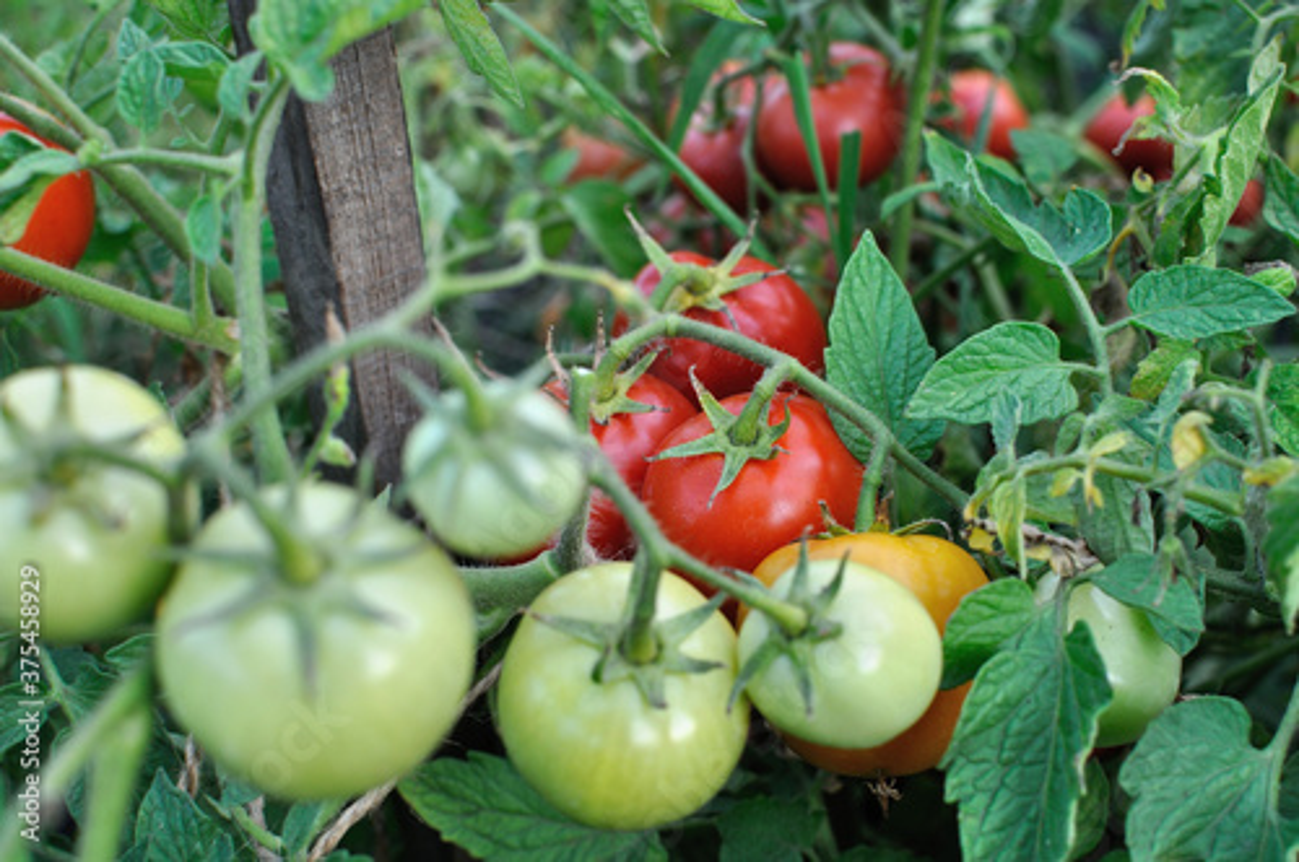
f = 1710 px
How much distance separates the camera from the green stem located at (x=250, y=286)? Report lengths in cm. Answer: 39.1
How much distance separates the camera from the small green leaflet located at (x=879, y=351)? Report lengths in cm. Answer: 50.9
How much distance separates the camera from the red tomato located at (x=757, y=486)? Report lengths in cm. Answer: 49.0
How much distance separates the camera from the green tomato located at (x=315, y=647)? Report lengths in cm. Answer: 31.9
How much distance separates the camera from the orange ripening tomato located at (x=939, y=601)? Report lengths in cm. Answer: 45.1
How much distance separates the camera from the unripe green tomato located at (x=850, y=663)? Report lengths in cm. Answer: 38.7
